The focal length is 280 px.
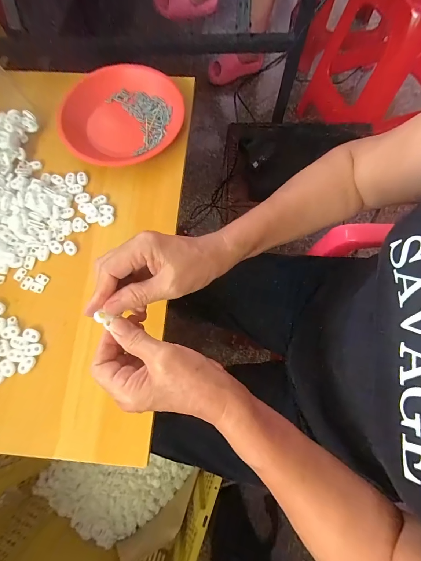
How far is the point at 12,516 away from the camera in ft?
2.127

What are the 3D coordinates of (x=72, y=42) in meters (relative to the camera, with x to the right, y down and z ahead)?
(-0.352, -0.605, 0.704)

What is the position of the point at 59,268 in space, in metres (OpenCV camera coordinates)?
(-0.213, -0.016, 0.388)

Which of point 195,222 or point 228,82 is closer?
point 195,222

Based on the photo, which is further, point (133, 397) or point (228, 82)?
point (228, 82)

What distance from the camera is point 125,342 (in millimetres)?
249

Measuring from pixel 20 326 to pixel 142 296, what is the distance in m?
0.226

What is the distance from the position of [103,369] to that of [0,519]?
2.402ft

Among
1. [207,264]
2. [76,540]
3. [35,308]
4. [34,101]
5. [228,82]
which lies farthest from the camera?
[228,82]

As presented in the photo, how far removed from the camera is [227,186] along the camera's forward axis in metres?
0.632

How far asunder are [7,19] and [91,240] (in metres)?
0.611

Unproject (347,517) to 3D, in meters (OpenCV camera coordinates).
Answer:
(0.114, 0.199, 0.234)

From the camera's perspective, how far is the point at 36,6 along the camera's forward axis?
594 millimetres

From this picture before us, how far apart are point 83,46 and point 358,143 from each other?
2.598 feet

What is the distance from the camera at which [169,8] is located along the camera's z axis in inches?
42.30

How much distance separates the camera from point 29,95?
1.470 feet

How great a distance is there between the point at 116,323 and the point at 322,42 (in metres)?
1.282

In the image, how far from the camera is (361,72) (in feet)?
3.527

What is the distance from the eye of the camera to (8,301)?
1.224ft

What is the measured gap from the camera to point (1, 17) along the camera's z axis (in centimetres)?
59.7

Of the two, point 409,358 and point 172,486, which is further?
point 172,486

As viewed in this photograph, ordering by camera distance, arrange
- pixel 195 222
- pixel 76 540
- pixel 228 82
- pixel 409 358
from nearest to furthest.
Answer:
pixel 409 358, pixel 76 540, pixel 195 222, pixel 228 82

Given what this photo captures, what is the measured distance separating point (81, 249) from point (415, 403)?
407mm
